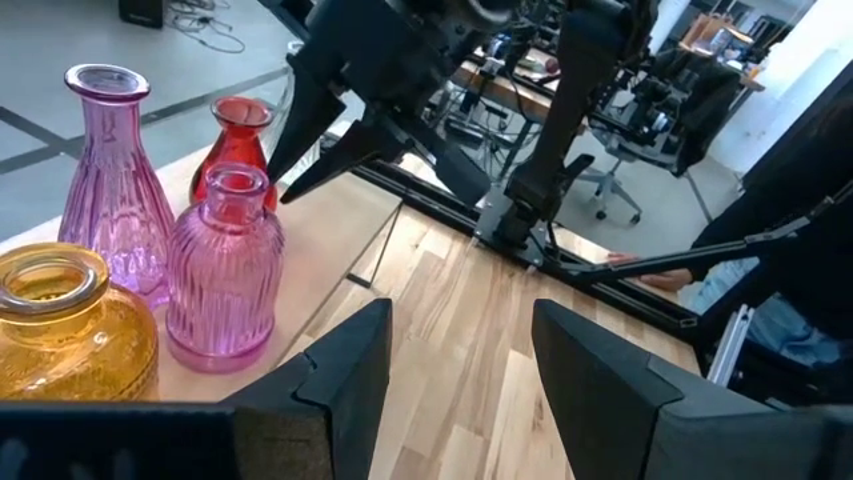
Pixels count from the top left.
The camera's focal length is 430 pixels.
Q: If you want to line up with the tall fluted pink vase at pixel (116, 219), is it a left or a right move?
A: Left.
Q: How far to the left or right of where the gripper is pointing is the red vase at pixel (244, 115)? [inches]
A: 5.8 inches to the left, roughly.
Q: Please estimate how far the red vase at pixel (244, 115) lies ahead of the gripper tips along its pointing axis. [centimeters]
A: Estimated 23.6 centimeters.
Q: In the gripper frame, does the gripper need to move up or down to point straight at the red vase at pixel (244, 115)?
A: Move up.
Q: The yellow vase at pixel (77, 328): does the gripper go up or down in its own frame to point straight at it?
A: Go down.
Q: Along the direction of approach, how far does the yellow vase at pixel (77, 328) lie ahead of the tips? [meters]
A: 0.033 meters in the pointing direction.
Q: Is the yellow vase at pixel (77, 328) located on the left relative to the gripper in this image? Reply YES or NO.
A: YES.
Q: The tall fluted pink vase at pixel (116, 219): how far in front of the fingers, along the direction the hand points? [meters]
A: It's 0.140 meters.
